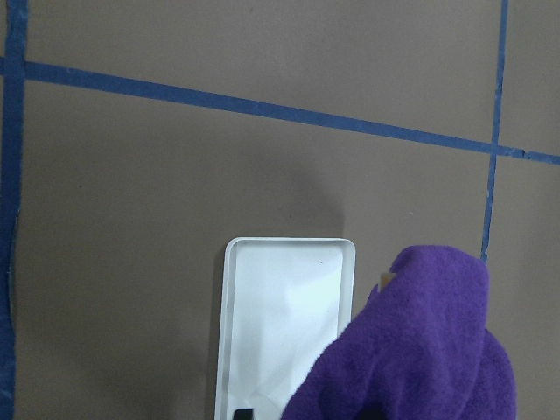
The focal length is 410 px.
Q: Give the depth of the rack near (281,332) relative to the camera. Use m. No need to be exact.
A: 0.31 m
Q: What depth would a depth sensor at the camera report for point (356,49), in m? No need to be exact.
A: 0.32 m
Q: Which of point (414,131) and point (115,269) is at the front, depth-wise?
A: point (115,269)
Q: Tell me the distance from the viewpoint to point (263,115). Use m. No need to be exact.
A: 0.29 m
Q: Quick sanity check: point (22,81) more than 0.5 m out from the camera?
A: no
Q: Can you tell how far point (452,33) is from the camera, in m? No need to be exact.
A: 0.37 m
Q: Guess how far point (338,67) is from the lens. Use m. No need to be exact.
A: 0.31 m
